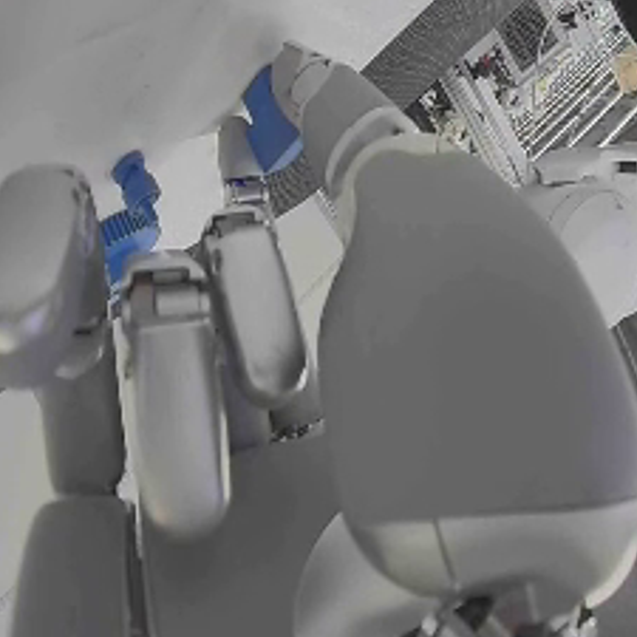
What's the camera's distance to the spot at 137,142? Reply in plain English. From the look of it, the spot at 137,142 is 12.7cm from the camera.
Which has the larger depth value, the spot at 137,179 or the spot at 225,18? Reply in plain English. Of the spot at 137,179 and the spot at 225,18, the more remote from the camera is the spot at 137,179.
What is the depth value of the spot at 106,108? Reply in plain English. From the lens, the spot at 106,108 is about 9.7cm away.
